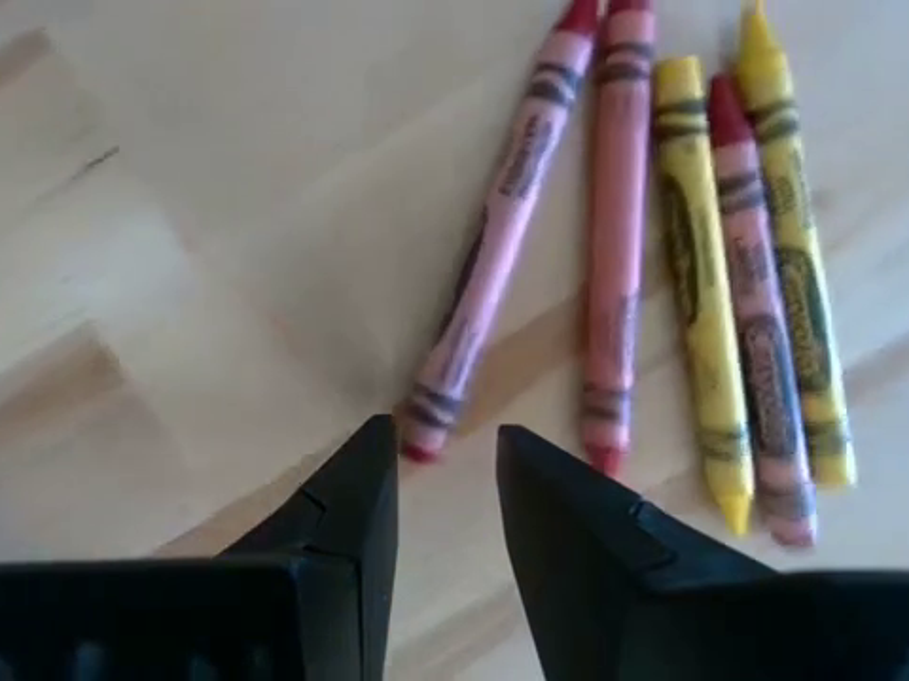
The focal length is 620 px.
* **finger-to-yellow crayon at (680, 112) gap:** 0.070 m
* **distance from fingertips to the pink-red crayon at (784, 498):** 0.066 m
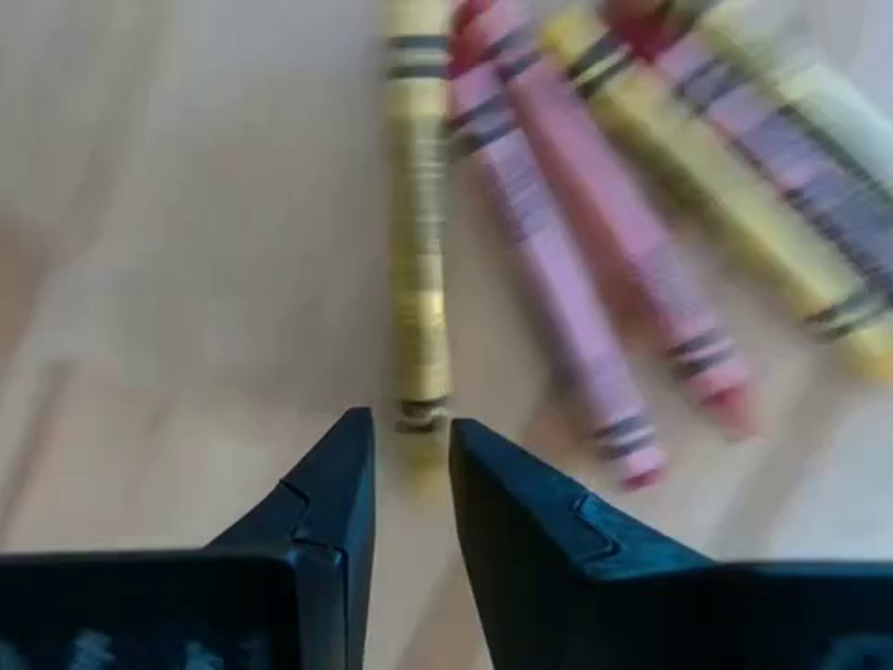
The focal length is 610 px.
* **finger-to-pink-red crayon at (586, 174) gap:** 0.054 m
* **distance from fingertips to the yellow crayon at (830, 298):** 0.074 m
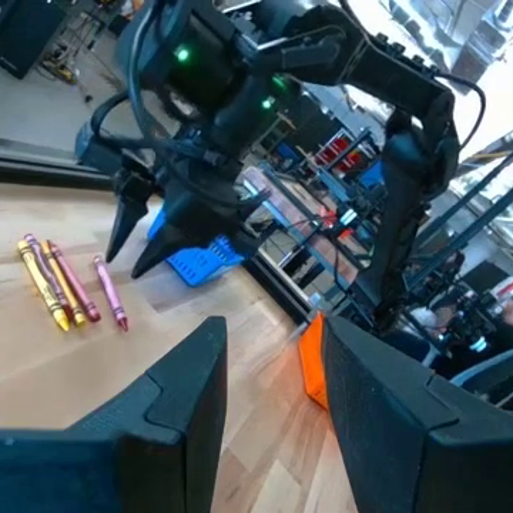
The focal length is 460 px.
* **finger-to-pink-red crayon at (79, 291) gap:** 0.314 m
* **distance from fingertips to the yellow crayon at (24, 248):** 0.334 m
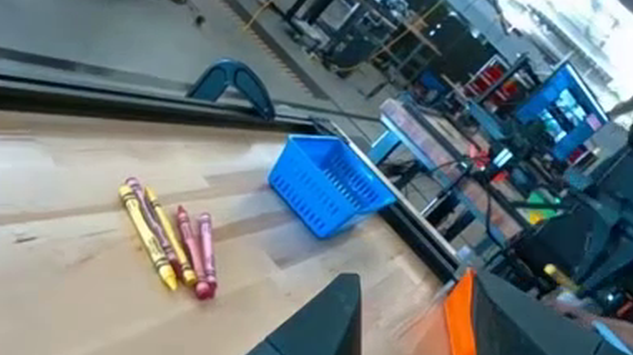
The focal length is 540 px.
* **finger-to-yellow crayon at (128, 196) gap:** 0.326 m
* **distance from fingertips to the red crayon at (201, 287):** 0.288 m
